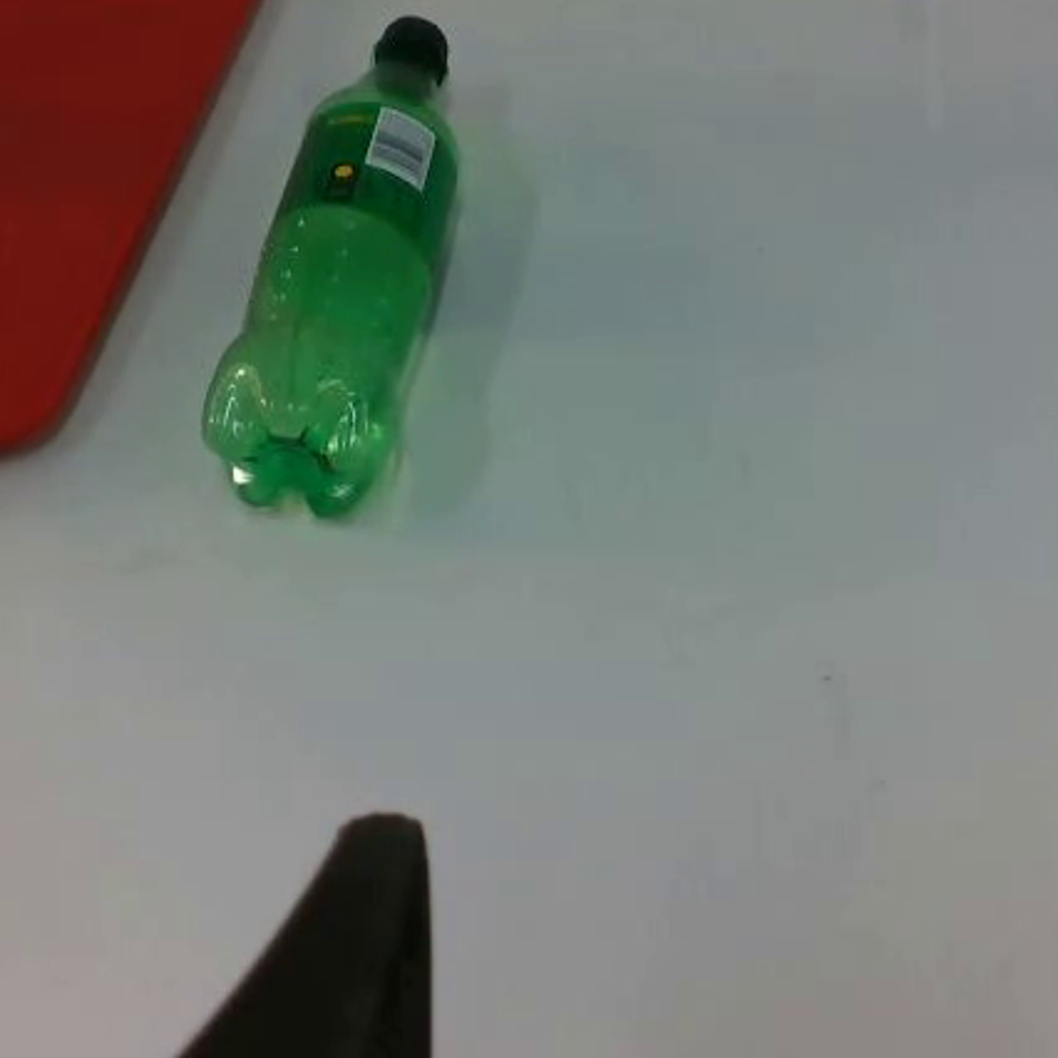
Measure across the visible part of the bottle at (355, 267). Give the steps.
Physical span ≈ 6.0 cm
Edges: (267, 238), (432, 293)
Span in the image = sqrt((432 - 267)^2 + (293 - 238)^2) = 174 px
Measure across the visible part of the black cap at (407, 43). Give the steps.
Physical span ≈ 2.7 cm
Edges: (384, 36), (448, 56)
Span in the image = sqrt((448 - 384)^2 + (56 - 36)^2) = 67 px
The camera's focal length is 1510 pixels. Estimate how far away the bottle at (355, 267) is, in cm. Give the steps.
Depth = focal length * physical span / span in the image = 1510 * 6.0 / 174 = 52.1 cm
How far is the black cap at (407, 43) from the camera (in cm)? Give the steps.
Depth = focal length * physical span / span in the image = 1510 * 2.7 / 67 = 60.9 cm
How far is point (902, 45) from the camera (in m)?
0.672
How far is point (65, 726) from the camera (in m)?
0.460
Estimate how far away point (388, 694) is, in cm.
46.3
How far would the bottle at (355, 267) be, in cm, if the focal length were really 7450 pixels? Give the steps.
Depth = focal length * physical span / span in the image = 7450 * 6.0 / 174 = 256.9 cm
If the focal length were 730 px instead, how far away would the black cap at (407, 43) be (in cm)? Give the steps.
Depth = focal length * physical span / span in the image = 730 * 2.7 / 67 = 29.4 cm
